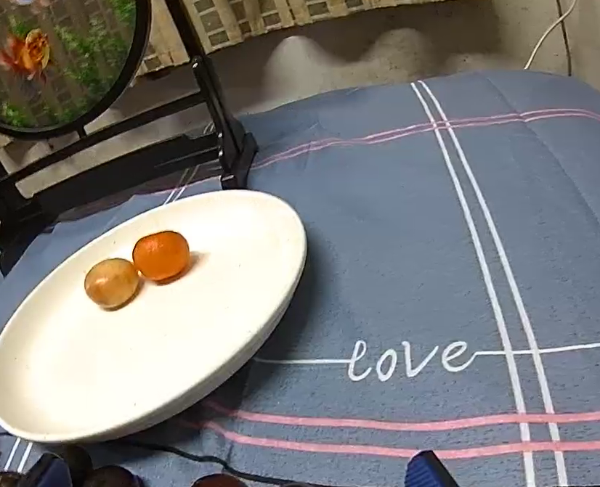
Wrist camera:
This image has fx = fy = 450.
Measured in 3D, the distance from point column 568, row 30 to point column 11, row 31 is 110.5 centimeters.
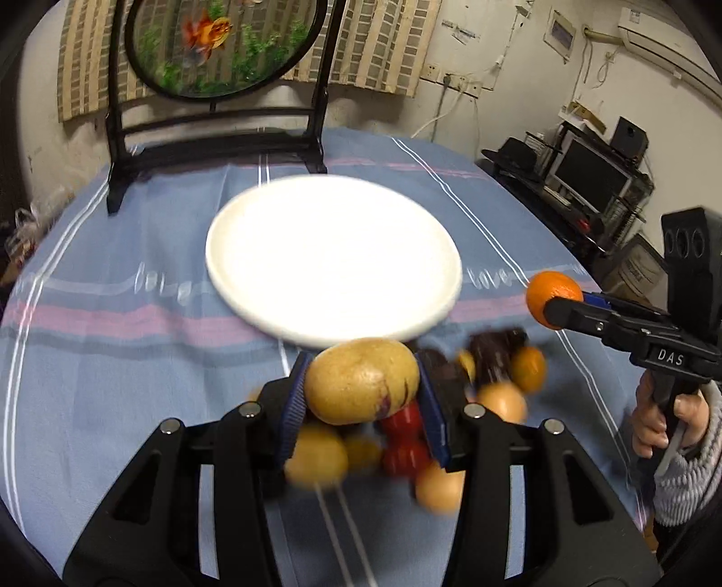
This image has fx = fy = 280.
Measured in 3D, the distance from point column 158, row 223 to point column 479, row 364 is 37.2 centimeters.
